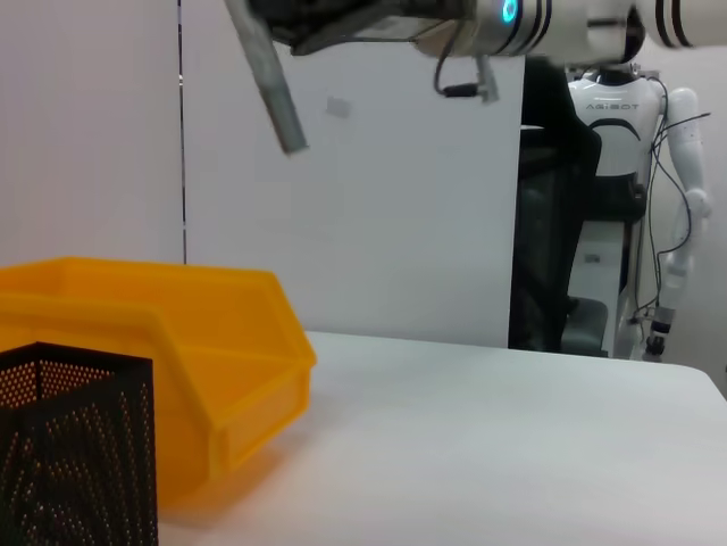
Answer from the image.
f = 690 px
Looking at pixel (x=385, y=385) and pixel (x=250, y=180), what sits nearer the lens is pixel (x=385, y=385).
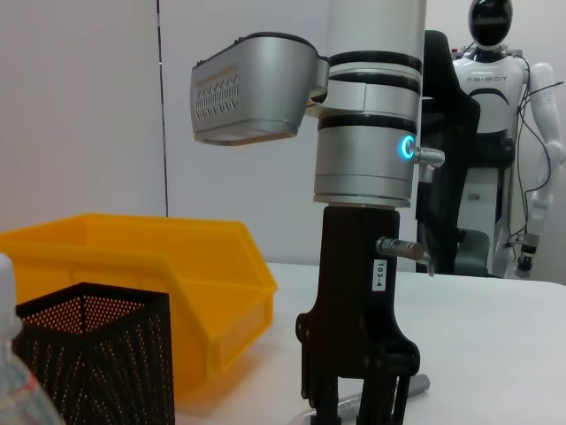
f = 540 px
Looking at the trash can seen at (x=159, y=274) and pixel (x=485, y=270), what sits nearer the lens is the trash can seen at (x=159, y=274).
